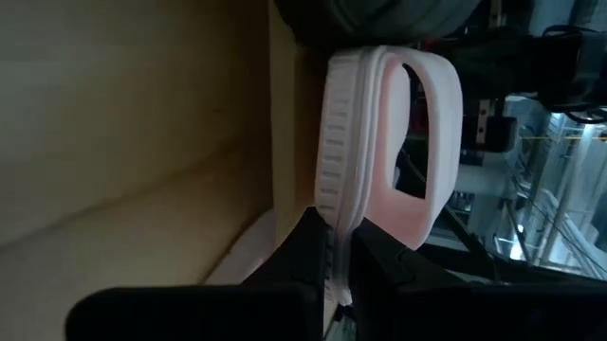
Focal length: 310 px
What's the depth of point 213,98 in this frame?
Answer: 0.166 metres
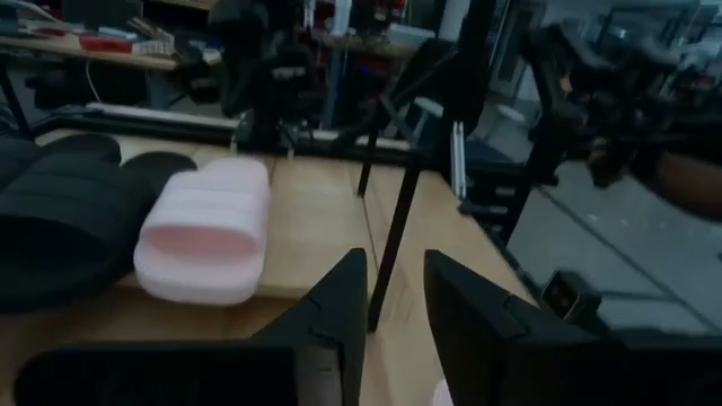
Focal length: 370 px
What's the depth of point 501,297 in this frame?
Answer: 0.073 metres
